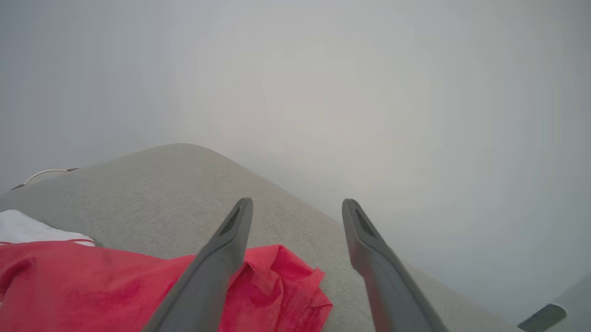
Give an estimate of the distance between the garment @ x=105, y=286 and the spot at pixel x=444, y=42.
547 mm
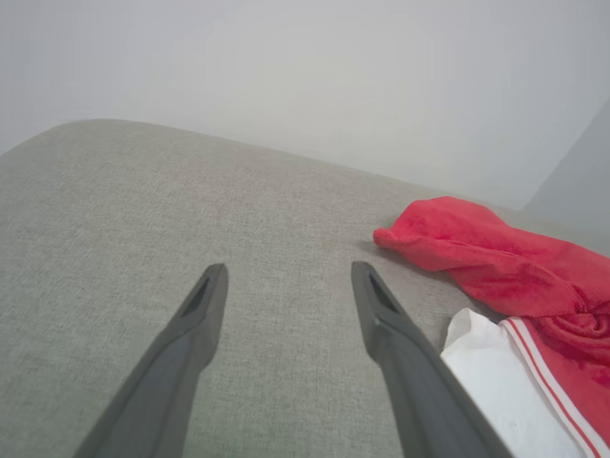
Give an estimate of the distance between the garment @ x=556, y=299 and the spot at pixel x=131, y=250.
313 mm
